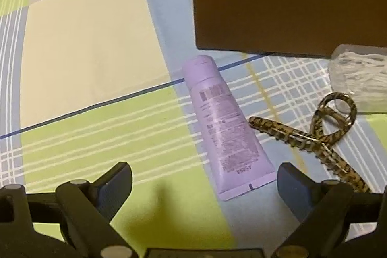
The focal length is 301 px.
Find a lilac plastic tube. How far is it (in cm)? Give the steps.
Pixel: (225, 127)
Opposite edges: (204, 55), (249, 191)
Size in the image = √((249 − 204)² + (191 − 55)²) = 143 px
Real size ≈ 11.3 cm
Distance from the camera = focal length × real size ÷ size in the image = 301 × 11.3 ÷ 143 = 23.8 cm
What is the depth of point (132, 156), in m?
0.227
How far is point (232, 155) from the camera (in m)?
0.215
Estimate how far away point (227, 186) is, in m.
0.212
